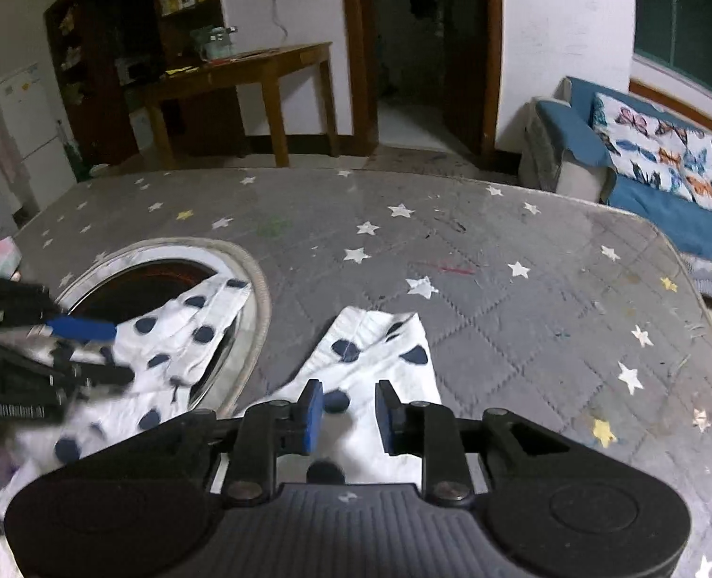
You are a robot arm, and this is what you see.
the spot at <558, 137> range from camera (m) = 1.072
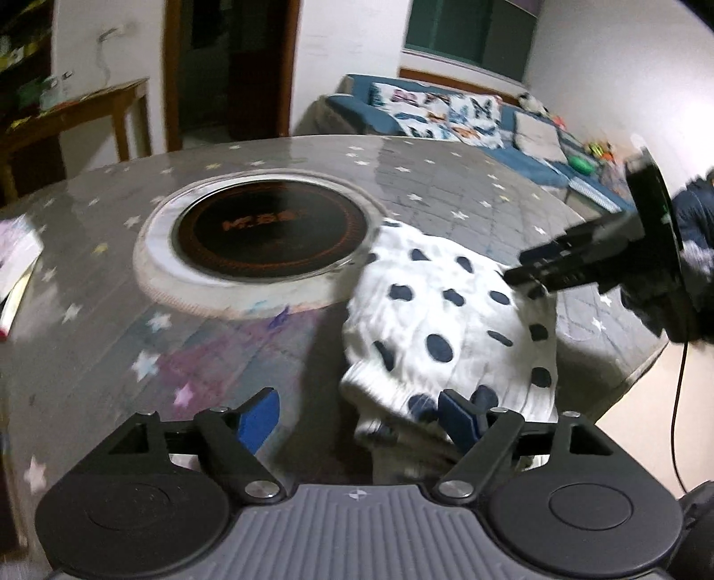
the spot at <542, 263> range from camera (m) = 0.279
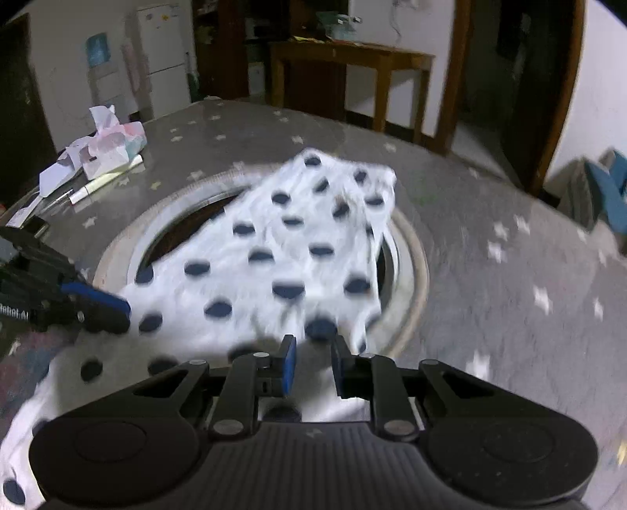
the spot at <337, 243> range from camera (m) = 0.259
